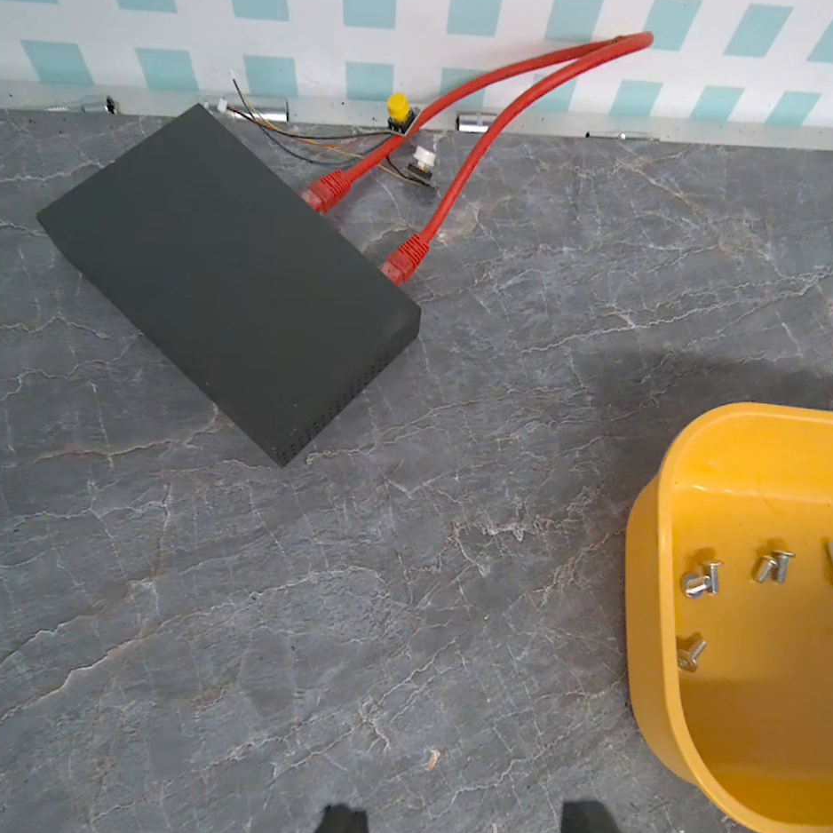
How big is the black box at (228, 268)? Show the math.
Real size ≈ 16.1 cm
Endpoints: (115, 159), (357, 394)
Size in pixels = √((357 - 115)² + (394 - 159)²) = 337 px
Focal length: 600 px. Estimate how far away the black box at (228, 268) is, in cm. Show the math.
Depth = focal length × real size / size in pixels = 600 × 16.1 / 337 = 28.7 cm
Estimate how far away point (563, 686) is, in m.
0.283
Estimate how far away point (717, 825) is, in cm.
27.6
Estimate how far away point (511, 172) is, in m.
0.360
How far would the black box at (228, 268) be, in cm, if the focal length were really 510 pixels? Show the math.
Depth = focal length × real size / size in pixels = 510 × 16.1 / 337 = 24.4 cm
